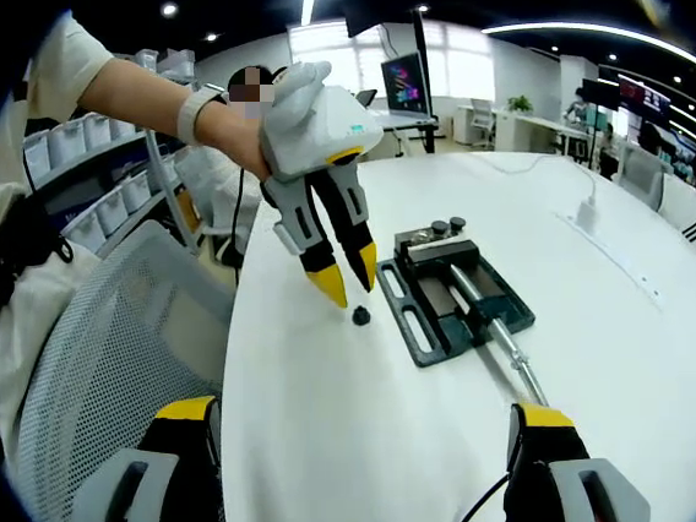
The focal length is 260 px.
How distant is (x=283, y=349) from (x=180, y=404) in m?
0.165

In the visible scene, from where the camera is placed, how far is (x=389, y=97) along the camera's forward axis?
0.934 metres

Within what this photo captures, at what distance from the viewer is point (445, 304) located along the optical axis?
0.735 feet

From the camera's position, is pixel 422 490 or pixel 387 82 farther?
pixel 387 82

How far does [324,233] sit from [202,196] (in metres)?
0.959

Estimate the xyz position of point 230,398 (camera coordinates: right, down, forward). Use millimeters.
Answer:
(-111, 125, 199)

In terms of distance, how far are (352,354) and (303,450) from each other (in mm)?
98

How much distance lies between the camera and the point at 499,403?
0.159 meters

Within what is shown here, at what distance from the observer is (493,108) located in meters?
3.450

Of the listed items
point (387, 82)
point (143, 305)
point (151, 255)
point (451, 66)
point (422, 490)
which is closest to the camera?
point (422, 490)

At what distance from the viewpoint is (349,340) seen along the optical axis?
240mm

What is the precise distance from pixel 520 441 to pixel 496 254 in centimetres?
29.7

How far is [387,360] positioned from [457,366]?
2.46 inches

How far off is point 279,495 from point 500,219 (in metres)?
0.473

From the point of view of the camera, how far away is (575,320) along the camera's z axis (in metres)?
0.201

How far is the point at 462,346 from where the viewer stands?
197 millimetres

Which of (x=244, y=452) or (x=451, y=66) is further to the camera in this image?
(x=451, y=66)

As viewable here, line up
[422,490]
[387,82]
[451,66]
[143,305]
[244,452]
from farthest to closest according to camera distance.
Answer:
[451,66] → [387,82] → [143,305] → [244,452] → [422,490]

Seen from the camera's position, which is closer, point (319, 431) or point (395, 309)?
point (319, 431)

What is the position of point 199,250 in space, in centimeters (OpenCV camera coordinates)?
(-129.3, -11.1, 199.5)

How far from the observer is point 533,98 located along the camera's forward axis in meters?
3.327

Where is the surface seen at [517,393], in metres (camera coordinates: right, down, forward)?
(0.141, 0.108, 0.161)

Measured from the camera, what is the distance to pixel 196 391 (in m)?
0.217
